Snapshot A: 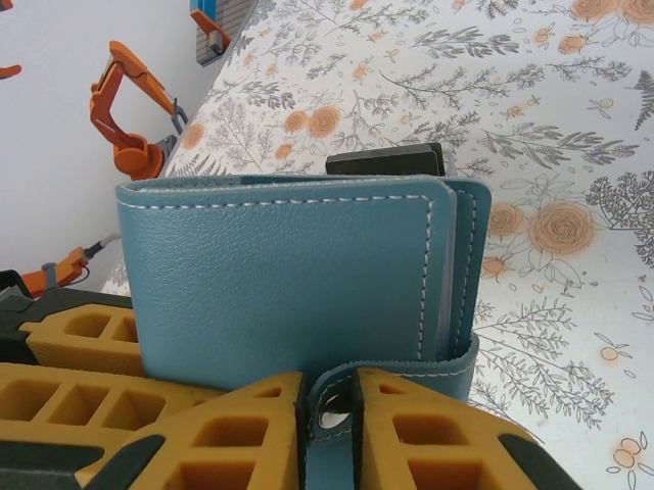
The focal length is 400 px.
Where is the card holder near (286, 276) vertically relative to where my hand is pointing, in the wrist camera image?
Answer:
Up: 3.1 cm
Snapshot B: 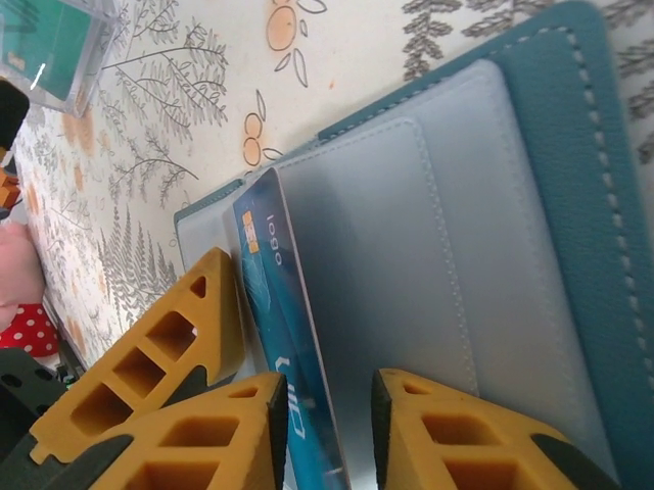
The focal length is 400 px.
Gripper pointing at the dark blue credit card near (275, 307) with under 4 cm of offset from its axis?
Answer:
Yes
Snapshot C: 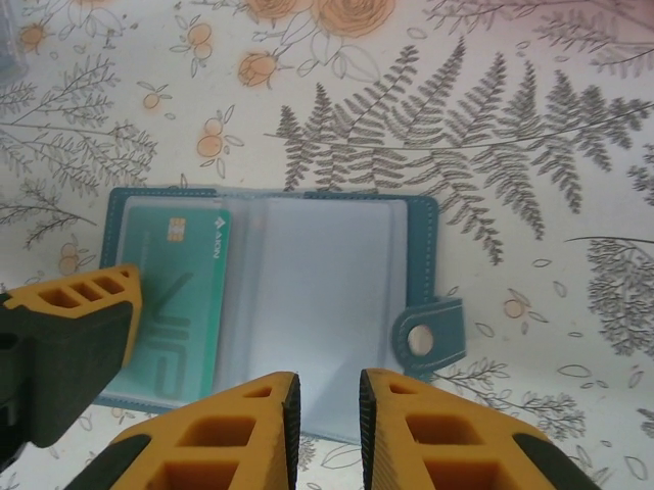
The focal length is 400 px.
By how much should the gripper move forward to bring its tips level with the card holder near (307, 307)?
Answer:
7.5 cm
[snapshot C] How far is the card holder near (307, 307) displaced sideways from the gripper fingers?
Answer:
Left: 0.9 cm
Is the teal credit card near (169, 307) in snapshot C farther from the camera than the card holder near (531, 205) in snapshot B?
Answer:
Yes
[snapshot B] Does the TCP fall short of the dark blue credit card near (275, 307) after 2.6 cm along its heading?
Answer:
No
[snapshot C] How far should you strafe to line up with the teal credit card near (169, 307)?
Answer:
Left: 7.3 cm
